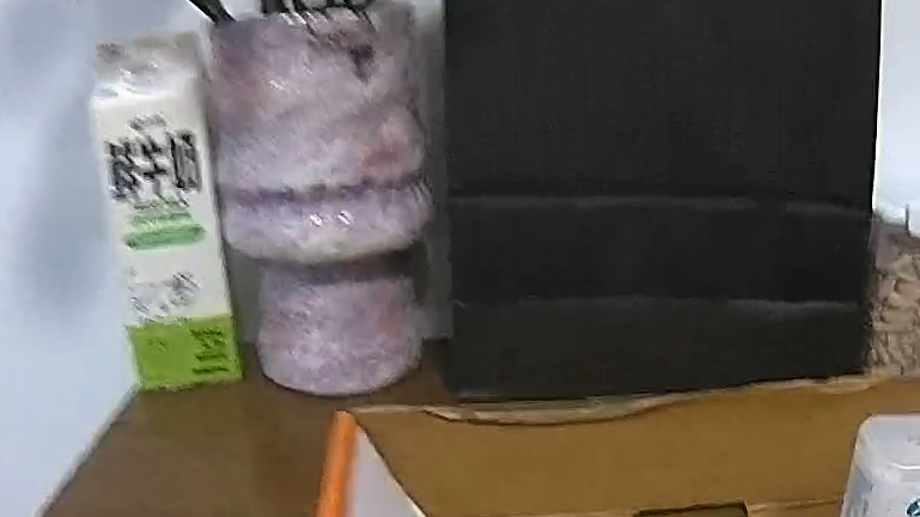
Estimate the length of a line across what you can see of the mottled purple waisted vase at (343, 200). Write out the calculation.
Actual span ≈ 12.9 cm
Edge pixels: (221, 211), (428, 193)
Span in pixels = sqrt((428 - 221)^2 + (211 - 193)^2) = 208 px
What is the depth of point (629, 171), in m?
0.51
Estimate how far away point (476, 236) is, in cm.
52.8
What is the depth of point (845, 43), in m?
0.45
